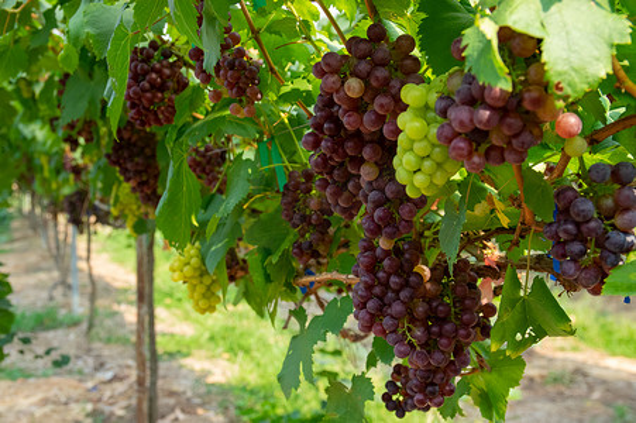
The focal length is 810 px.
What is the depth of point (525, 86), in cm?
61.0
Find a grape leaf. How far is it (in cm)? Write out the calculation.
Location: (178, 199)
Endpoints: (176, 247), (182, 140)
Size in the image = √((182 − 176)² + (247 − 140)²) = 107 px
Real size ≈ 14.0 cm
Depth = focal length × real size / size in the image = 810 × 14.0 / 107 = 106.0 cm
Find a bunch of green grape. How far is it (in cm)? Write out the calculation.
Location: (422, 143)
Endpoints: (420, 83), (423, 193)
Size in the image = √((423 − 420)² + (193 − 83)²) = 110 px
Real size ≈ 9.1 cm
Depth = focal length × real size / size in the image = 810 × 9.1 / 110 = 67.0 cm
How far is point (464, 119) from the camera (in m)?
0.612
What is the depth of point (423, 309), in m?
0.786
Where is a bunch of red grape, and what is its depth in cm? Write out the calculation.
Location: (358, 113)
Endpoints: (333, 209), (384, 27)
Size in the image = √((384 − 333)² + (209 − 27)²) = 189 px
Real size ≈ 16.9 cm
Depth = focal length × real size / size in the image = 810 × 16.9 / 189 = 72.4 cm
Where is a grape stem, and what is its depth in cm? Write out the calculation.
Location: (326, 279)
Endpoints: (294, 281), (358, 278)
Size in the image = √((358 − 294)² + (281 − 278)²) = 64 px
Real size ≈ 7.8 cm
Depth = focal length × real size / size in the image = 810 × 7.8 / 64 = 98.7 cm
